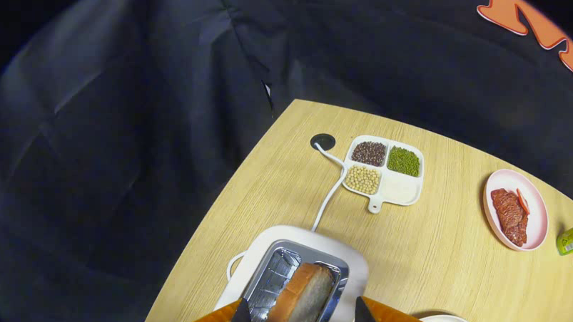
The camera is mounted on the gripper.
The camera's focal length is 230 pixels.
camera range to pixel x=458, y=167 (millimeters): 409
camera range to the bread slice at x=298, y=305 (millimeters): 133
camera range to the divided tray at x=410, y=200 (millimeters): 369
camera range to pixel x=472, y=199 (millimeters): 350
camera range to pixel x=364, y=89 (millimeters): 660
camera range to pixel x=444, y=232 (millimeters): 324
